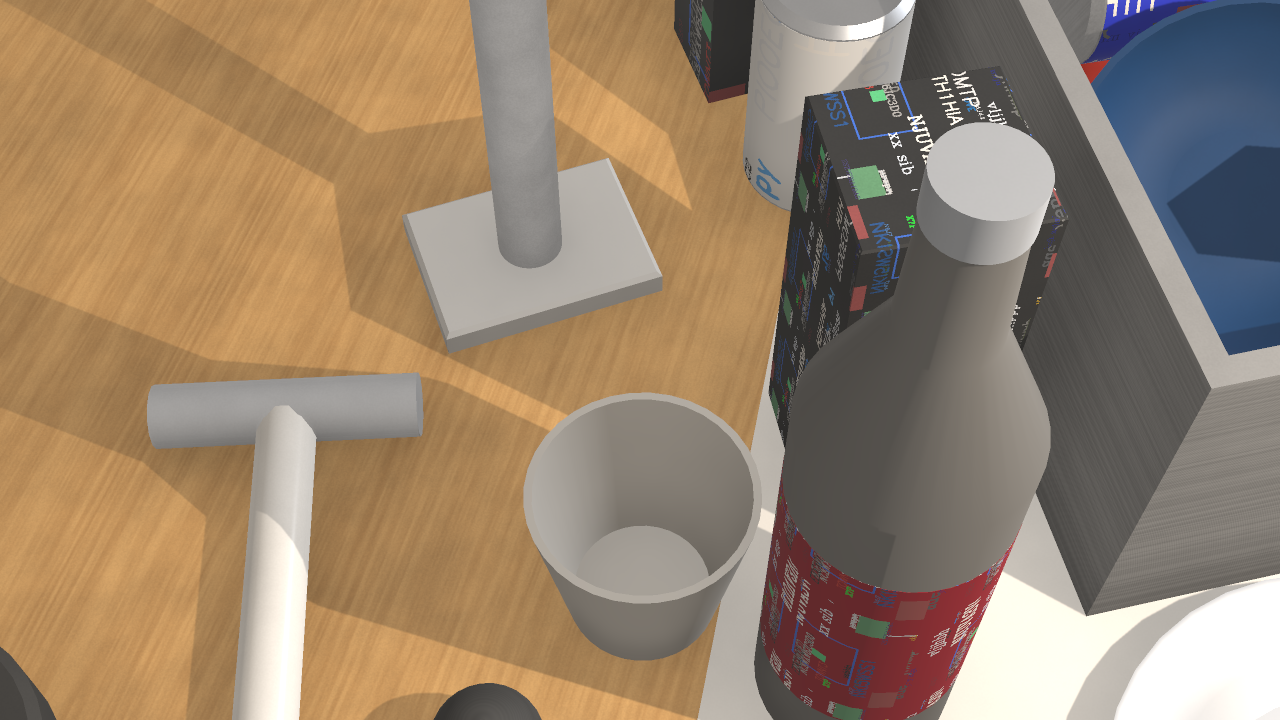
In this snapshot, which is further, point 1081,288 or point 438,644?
point 438,644

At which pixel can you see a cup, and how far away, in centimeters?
[642, 518], 66.4 centimeters

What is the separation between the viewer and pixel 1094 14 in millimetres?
669

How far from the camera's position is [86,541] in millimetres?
669

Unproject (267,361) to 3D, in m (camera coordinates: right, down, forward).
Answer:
(-0.163, 0.001, 0.716)

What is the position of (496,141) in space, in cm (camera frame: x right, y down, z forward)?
(-5.8, -8.8, 65.8)

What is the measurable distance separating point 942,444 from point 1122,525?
0.183 meters

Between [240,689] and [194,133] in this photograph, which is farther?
[194,133]

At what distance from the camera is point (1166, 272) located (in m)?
0.531

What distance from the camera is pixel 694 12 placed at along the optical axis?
2.549 ft

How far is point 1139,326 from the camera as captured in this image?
0.550m

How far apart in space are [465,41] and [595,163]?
4.49 inches

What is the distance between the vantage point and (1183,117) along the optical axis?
673 mm

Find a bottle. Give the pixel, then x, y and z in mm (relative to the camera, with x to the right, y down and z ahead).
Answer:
(911, 455), at (74, 26, 447)

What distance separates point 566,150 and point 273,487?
0.227 metres

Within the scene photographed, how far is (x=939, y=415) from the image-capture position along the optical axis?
438 millimetres

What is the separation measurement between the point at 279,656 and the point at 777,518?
20.8 centimetres

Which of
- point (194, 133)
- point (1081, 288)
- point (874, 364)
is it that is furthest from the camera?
point (194, 133)

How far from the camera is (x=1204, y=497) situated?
577mm
